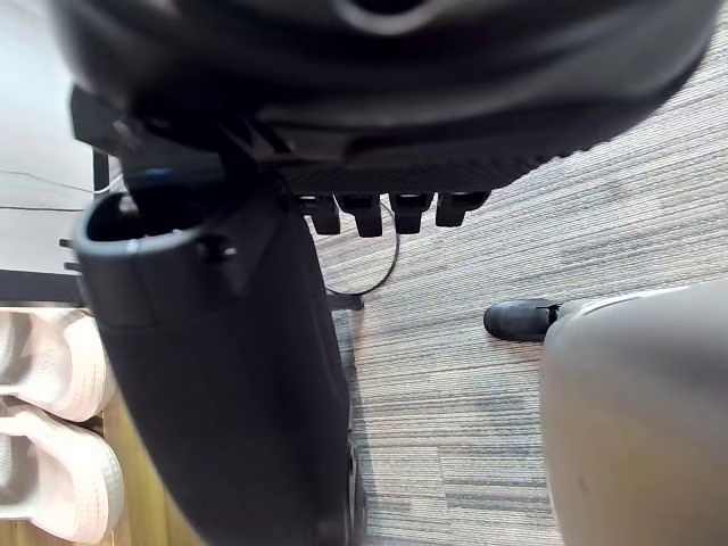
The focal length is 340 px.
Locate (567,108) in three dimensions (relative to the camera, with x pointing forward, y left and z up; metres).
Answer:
(0.048, -0.027, 0.024)

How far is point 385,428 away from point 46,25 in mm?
1594

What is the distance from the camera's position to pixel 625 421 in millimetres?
155

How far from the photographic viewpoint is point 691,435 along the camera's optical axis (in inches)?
5.20

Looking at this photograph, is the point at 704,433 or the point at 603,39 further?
the point at 704,433

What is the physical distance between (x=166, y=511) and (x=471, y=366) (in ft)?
1.475

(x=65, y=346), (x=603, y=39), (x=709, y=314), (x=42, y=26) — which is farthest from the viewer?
(x=42, y=26)

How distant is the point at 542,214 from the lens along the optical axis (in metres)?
0.543

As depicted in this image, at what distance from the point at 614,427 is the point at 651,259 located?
0.429m

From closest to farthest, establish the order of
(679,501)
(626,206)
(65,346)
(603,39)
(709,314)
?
(603,39) → (679,501) → (709,314) → (65,346) → (626,206)

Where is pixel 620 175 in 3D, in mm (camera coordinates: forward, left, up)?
(498, -363, 150)

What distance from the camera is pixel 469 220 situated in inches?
23.55

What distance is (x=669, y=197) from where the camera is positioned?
46.8cm

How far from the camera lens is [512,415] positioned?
54.2 centimetres

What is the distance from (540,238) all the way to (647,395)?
16.95 inches

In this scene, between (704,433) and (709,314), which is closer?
(704,433)

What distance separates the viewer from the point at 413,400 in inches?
24.36

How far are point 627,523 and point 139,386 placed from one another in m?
0.185

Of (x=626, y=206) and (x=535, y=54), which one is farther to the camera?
(x=626, y=206)

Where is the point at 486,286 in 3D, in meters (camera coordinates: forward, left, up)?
(0.575, -0.193, -0.013)

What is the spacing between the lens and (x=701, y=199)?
452mm

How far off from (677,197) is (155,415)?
0.626 metres

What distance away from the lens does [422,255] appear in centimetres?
63.3
